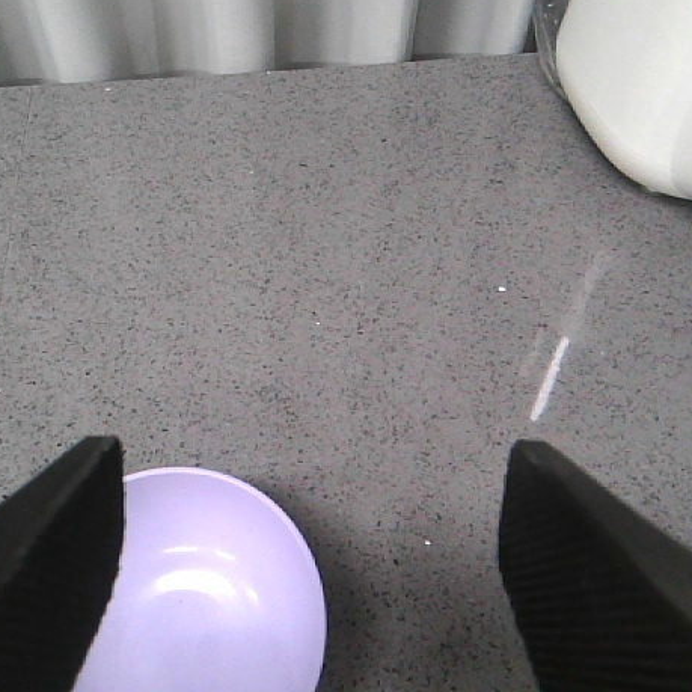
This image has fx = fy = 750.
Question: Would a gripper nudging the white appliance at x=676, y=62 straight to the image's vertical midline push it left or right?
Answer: Left

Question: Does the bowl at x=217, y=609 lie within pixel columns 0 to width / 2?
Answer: Yes

